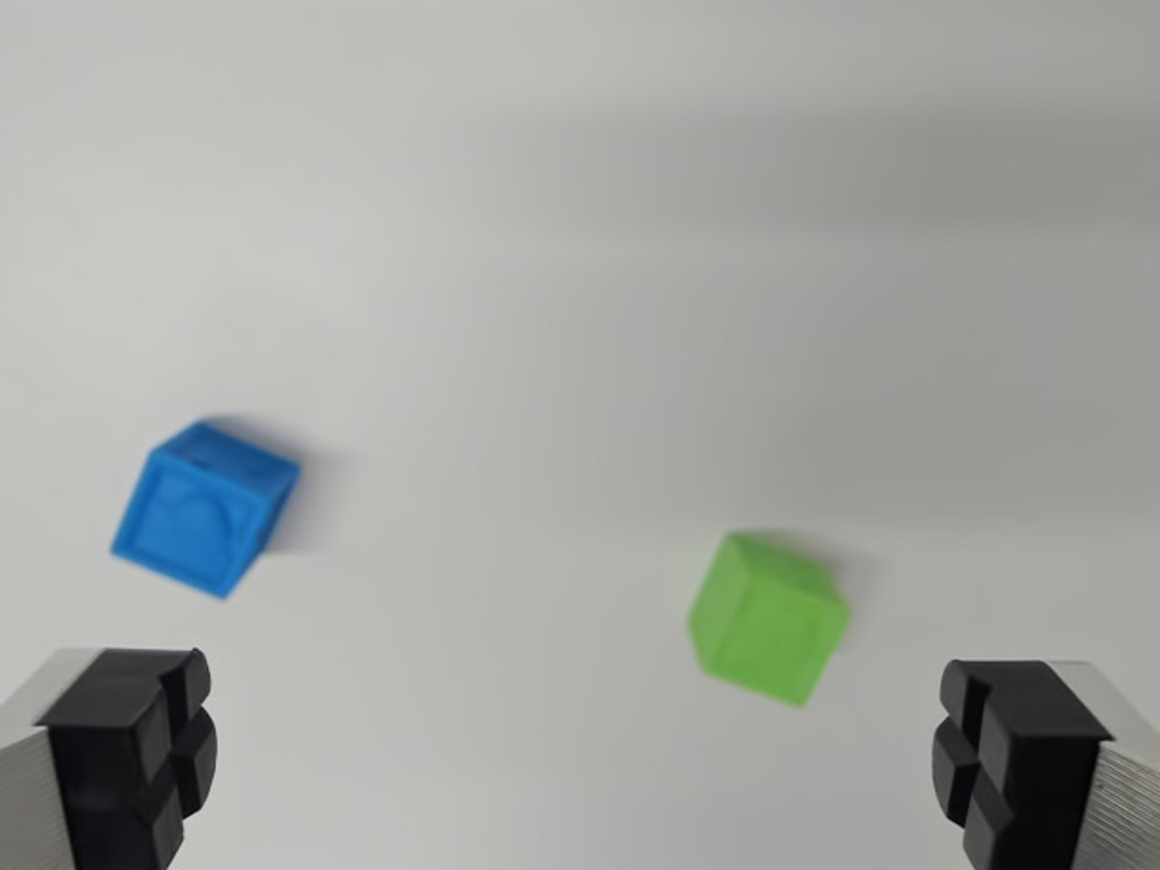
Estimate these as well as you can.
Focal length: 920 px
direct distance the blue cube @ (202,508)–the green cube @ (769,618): 10.2 inches
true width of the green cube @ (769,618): 2.9 inches
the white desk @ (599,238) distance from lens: 16.9 inches
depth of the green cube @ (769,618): 16.9 inches
